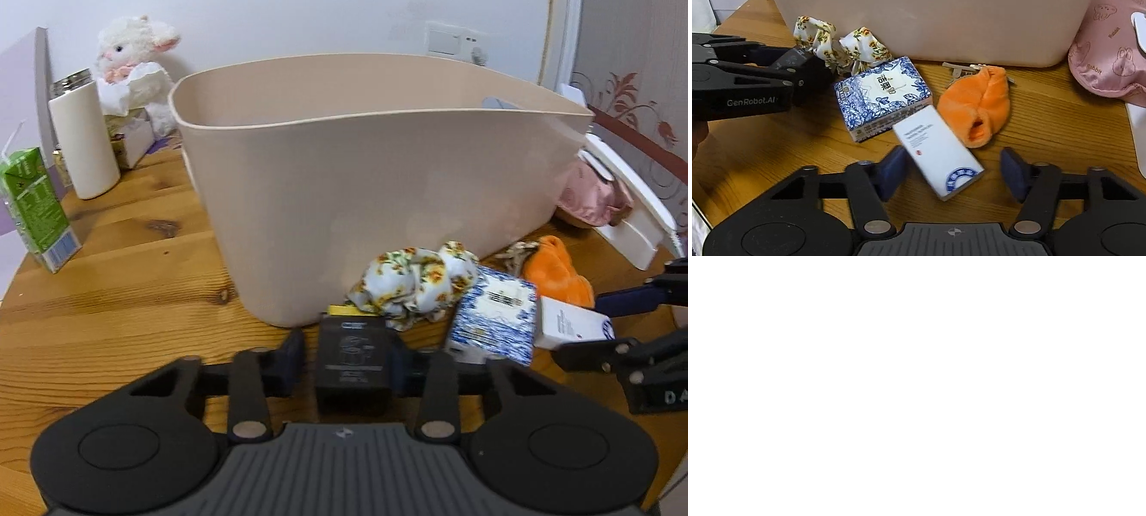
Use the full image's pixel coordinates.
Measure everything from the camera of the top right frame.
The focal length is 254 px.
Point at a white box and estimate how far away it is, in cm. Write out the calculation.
Position in the image: (939, 155)
Endpoints: (916, 165), (956, 137)
Span in pixels = √((956 − 916)² + (165 − 137)²) = 49 px
Real span ≈ 3.0 cm
Depth = focal length × real span / span in pixels = 254 × 3.0 / 49 = 15.6 cm
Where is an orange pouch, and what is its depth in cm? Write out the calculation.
Position in the image: (979, 103)
Endpoints: (950, 128), (1008, 83)
Span in pixels = √((1008 − 950)² + (128 − 83)²) = 73 px
Real span ≈ 5.1 cm
Depth = focal length × real span / span in pixels = 254 × 5.1 / 73 = 17.7 cm
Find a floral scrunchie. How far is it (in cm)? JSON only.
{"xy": [836, 46], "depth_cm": 17.9}
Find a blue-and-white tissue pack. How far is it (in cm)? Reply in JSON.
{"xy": [884, 93], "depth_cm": 17.3}
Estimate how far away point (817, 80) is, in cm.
18.5
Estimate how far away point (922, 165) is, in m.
0.146
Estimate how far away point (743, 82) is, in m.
0.113
